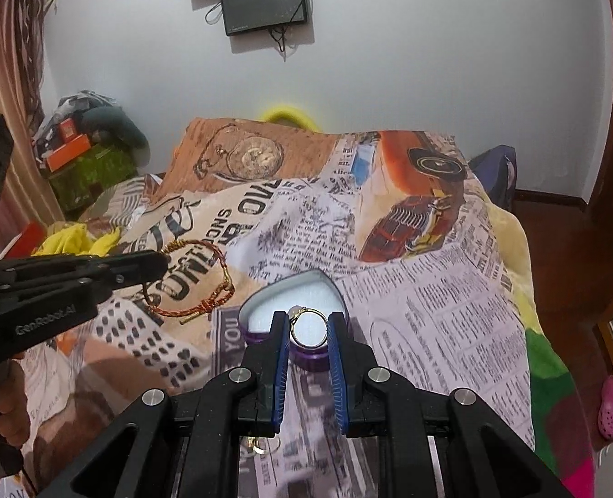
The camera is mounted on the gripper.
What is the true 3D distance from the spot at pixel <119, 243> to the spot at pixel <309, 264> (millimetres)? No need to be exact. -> 473
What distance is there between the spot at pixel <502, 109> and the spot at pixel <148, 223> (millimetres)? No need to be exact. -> 1648
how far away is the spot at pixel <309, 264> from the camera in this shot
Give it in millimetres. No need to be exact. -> 333
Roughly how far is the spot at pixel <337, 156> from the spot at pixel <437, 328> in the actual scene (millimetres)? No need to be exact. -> 569
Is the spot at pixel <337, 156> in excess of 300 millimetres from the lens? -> Yep.
